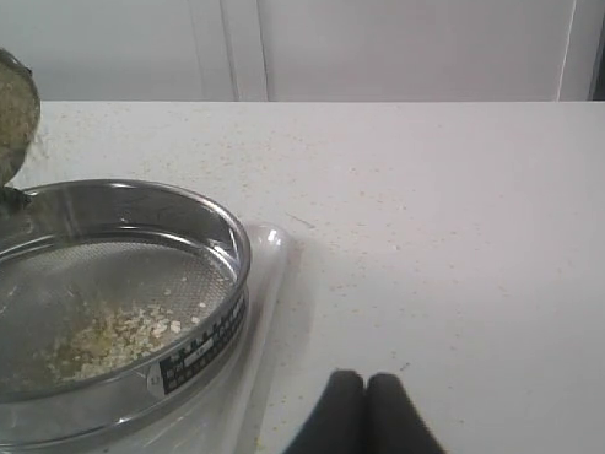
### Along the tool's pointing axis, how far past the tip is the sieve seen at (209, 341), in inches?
8 in from the fingertips.

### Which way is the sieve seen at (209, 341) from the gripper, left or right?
Left for the sieve seen at (209, 341).

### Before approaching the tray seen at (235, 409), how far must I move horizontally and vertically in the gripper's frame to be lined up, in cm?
The sideways and vertical offset from the gripper's axis to the tray seen at (235, 409) is 7 cm to the left and 13 cm down.

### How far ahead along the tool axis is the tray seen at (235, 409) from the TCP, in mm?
It's 187 mm.

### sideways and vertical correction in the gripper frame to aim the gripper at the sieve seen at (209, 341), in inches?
It's 3 in to the left and 4 in down in the gripper's frame.

